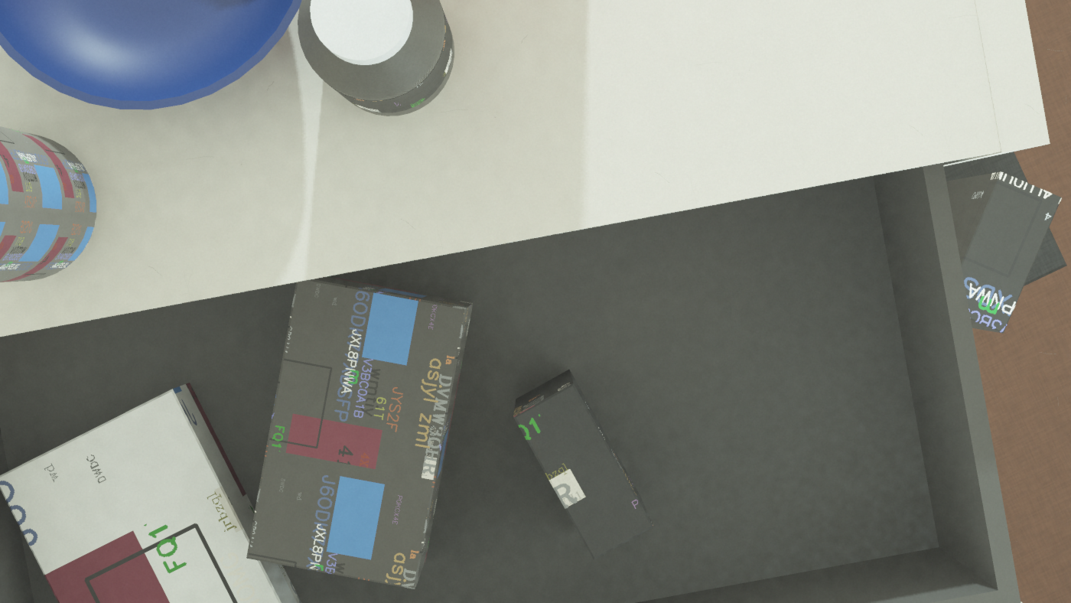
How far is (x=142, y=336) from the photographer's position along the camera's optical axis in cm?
74.1

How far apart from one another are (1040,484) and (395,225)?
56.94 inches

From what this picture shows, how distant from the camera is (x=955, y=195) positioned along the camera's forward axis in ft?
3.58

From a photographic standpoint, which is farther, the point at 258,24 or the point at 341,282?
the point at 341,282

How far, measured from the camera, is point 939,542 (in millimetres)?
742

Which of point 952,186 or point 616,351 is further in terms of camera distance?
point 952,186

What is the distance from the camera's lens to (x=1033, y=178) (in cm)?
187.4

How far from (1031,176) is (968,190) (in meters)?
0.86

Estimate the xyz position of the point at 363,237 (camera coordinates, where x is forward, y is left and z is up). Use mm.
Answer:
(602, 63, 23)

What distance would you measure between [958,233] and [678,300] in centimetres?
36.3

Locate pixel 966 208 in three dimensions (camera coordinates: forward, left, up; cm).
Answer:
(104.7, -27.3, 5.9)

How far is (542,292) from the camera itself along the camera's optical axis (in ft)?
2.43

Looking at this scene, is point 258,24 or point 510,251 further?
point 510,251

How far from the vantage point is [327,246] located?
60.2 cm

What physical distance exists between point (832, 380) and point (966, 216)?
0.34 metres

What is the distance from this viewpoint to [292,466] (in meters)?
0.68

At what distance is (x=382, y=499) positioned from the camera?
0.68 metres

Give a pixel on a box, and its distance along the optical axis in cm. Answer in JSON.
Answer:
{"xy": [359, 430], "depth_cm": 67.4}
